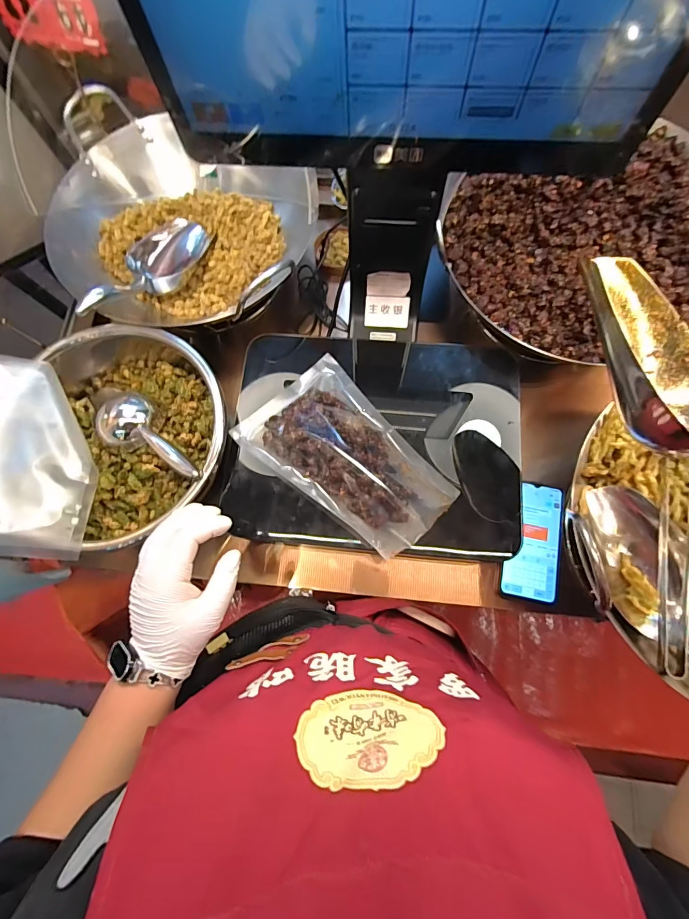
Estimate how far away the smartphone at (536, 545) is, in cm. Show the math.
Opposite edges: (542, 486), (526, 600)
Real size across the line of sight: about 16.0 cm
Apparent size = sqrt((542 - 526)^2 + (600 - 486)^2) = 115 px
Focal length: about 400 px
Depth = focal length * real size / apparent size = 400 * 16.0 / 115 = 55.7 cm
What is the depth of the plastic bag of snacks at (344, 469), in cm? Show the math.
Opposite edges: (275, 395), (415, 543)
Real size across the line of sight: about 24.7 cm
Apparent size = sqrt((415 - 275)^2 + (543 - 395)^2) = 204 px
Depth = focal length * real size / apparent size = 400 * 24.7 / 204 = 48.4 cm
